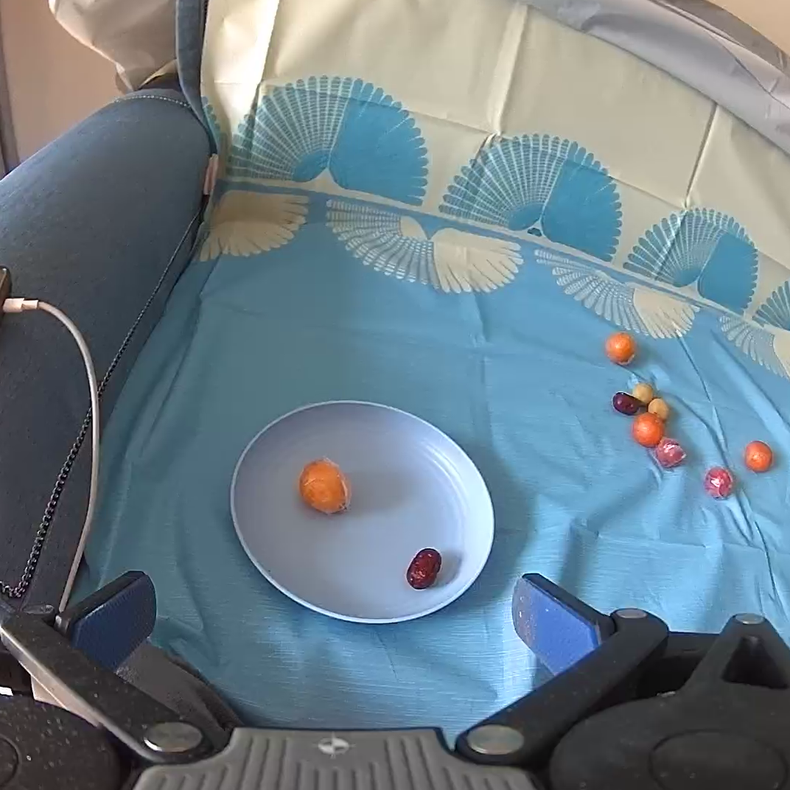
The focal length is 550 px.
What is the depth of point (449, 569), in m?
0.391
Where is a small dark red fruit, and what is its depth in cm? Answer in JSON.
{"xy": [425, 566], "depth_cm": 37.7}
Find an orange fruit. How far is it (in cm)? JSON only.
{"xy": [323, 486], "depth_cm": 40.0}
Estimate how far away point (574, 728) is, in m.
0.061
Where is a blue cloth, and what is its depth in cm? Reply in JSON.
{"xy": [257, 337], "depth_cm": 53.3}
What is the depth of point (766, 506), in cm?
48.2
